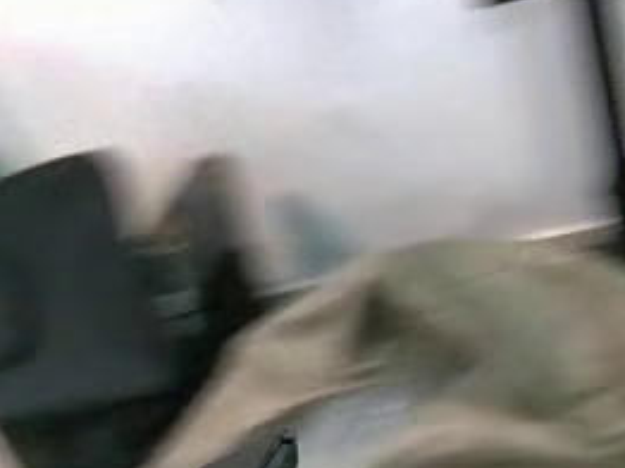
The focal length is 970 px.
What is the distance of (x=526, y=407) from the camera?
75.5 centimetres

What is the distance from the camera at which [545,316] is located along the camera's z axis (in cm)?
82.5

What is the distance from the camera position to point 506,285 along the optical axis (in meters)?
0.847

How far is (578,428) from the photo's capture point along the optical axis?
0.700 m

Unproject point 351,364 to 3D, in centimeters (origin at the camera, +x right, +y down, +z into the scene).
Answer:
(3.5, 11.4, 84.0)

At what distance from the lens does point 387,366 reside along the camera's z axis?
0.838 m

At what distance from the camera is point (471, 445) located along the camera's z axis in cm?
71.0

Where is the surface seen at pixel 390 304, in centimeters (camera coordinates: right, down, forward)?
(6.8, 6.1, 83.3)

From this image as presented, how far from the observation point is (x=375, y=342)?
84.6cm

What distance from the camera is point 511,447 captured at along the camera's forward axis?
698 millimetres

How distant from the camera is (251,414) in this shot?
0.861 m
